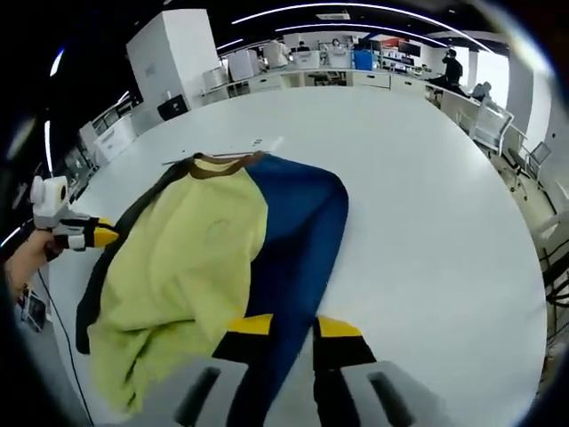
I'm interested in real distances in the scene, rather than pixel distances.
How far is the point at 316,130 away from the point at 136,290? 14.5 inches
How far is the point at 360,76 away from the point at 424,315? 82.6 inches
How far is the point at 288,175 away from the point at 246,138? 7.5 inches
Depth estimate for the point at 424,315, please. 4.1 inches
